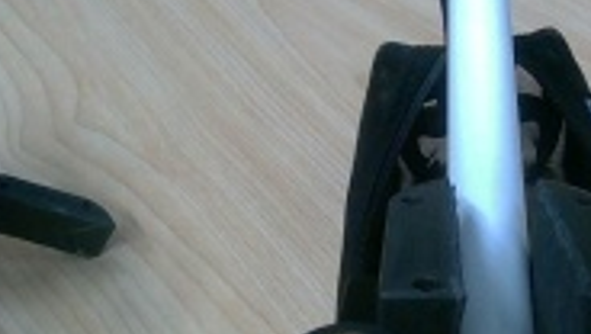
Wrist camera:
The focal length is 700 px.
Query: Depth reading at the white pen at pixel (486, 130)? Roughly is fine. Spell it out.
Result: Four inches
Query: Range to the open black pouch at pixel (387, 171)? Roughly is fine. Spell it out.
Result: Seven inches
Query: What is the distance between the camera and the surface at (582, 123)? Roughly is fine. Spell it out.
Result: Seven inches
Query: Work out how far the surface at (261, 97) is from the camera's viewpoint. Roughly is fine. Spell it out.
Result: Thirteen inches
